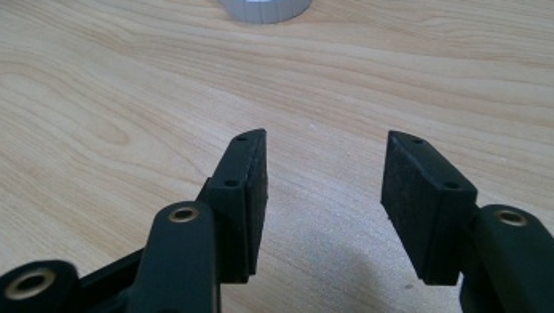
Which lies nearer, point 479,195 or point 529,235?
point 529,235

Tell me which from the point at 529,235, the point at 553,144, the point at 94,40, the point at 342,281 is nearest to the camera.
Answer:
the point at 529,235

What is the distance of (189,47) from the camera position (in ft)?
0.674

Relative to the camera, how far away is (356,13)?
21.2 centimetres

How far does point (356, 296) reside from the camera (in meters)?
0.116

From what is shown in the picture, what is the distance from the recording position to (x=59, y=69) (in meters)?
0.202

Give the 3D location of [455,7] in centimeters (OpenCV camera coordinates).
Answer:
(11.3, -9.4, 20.8)

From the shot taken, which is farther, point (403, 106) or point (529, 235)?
point (403, 106)

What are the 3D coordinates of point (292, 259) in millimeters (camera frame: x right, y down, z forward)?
(6, 37, 125)

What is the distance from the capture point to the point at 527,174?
13.6 centimetres

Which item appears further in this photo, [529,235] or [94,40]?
[94,40]

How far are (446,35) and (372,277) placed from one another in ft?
0.487

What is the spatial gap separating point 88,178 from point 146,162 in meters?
0.025

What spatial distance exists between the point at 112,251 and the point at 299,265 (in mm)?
70

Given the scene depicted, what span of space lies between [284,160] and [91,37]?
0.157m

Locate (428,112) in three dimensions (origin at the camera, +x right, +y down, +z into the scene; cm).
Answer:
(7.2, -2.1, 16.0)

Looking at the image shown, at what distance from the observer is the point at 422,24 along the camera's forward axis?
0.200 meters

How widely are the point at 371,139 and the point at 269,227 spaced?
0.060m

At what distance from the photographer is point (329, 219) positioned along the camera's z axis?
0.133m

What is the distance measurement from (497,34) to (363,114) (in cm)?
10.3

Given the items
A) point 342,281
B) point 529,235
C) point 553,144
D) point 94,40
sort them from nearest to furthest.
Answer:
point 529,235 → point 342,281 → point 553,144 → point 94,40

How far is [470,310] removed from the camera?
0.227ft

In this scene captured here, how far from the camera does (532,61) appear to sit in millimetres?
175
